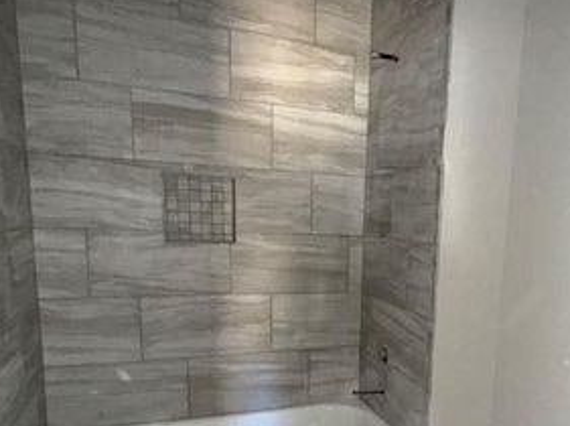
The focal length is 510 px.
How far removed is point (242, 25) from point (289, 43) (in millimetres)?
211

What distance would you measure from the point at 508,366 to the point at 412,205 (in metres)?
0.77

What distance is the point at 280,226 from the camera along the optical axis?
8.40 ft

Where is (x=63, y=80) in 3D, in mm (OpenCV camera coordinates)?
(-834, -484, 2396)

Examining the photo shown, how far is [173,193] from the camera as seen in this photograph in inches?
97.6

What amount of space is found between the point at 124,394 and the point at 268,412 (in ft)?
2.19

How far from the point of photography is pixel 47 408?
233 centimetres

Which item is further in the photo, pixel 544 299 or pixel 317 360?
pixel 317 360

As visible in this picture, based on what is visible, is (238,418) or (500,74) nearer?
(500,74)

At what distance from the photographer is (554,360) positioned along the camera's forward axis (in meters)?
1.58

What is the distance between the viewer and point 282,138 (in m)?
2.57

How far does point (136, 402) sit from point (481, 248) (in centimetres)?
172

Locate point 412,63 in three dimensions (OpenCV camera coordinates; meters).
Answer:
(0.55, -0.60, 2.20)

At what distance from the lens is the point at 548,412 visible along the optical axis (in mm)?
1572

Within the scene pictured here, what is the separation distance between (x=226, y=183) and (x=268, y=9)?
31.4 inches

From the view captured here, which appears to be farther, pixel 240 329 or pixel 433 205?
pixel 240 329

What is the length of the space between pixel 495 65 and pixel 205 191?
4.46 ft

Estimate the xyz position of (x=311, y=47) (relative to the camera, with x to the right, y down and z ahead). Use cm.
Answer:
(16, -74, 259)

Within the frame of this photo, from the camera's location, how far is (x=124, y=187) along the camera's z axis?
8.00 ft

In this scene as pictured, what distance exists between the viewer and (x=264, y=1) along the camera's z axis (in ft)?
8.38

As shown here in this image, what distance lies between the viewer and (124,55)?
2.45 metres
